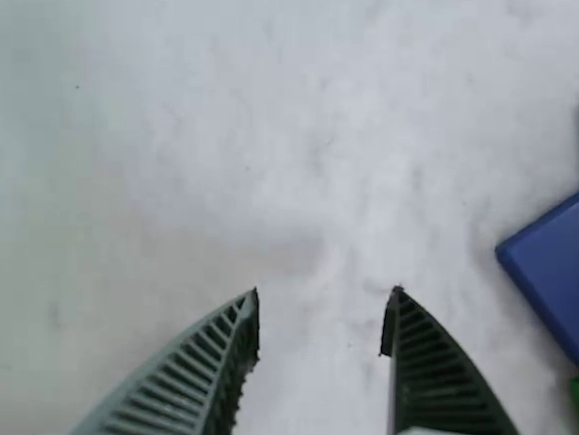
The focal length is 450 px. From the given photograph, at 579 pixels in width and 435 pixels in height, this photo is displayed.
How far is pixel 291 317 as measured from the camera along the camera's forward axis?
0.153 meters

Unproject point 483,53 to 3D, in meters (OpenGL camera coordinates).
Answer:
(0.068, 0.057, -0.161)

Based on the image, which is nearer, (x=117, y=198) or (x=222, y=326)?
(x=222, y=326)

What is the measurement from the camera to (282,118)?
160 millimetres

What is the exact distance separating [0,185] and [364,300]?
134 millimetres

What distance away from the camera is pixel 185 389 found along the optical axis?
0.292 feet

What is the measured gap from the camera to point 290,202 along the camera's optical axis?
0.157 m

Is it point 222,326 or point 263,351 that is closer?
point 222,326

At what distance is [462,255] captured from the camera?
15.4cm

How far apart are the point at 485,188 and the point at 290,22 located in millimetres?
90

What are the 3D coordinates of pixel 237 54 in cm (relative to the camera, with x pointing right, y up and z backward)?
(-1.8, 5.8, -16.3)

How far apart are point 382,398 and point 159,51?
14.3 centimetres

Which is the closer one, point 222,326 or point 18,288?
point 222,326

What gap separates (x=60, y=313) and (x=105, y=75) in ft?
0.280

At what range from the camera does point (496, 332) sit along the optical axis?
0.496 ft

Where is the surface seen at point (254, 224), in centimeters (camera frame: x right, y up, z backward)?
(-1.2, -0.2, -15.6)

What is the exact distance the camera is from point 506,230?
6.08 inches

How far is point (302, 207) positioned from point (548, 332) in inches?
3.60

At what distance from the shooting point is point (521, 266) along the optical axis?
14.7 cm

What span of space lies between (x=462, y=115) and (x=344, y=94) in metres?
0.041

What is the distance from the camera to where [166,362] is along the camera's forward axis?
3.72 inches
